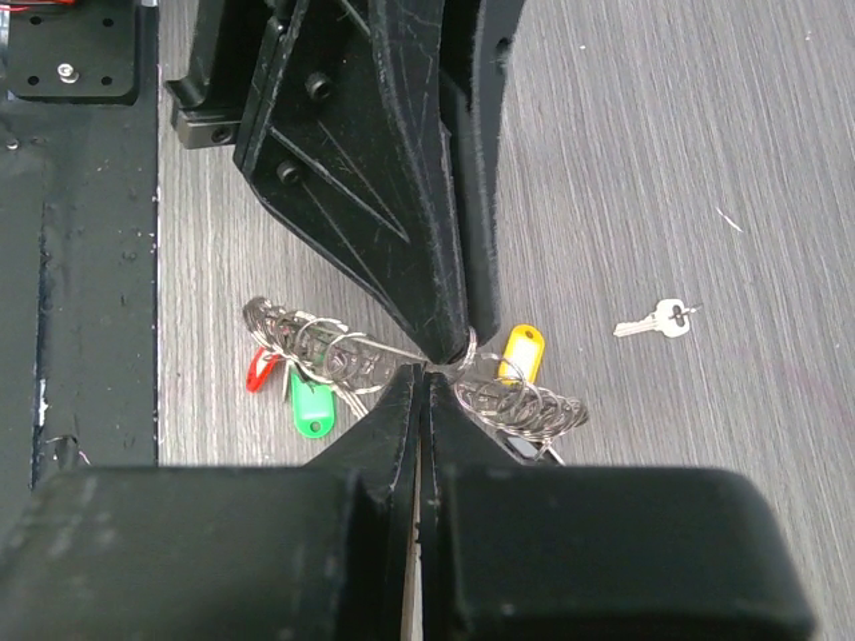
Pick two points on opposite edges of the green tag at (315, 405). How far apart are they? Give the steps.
True size ≈ 2.4 cm
Edges: (291, 405), (334, 405)
Size in the image = 334 − 291 = 43 px
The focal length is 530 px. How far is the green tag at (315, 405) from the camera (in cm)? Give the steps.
Depth = focal length × true size ÷ size in the image = 530 × 2.4 ÷ 43 = 29.6 cm
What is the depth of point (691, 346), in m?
0.335
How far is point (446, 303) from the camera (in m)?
0.139
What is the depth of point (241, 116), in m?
0.144
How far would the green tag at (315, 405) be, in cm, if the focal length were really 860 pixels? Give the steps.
Depth = focal length × true size ÷ size in the image = 860 × 2.4 ÷ 43 = 48.0 cm
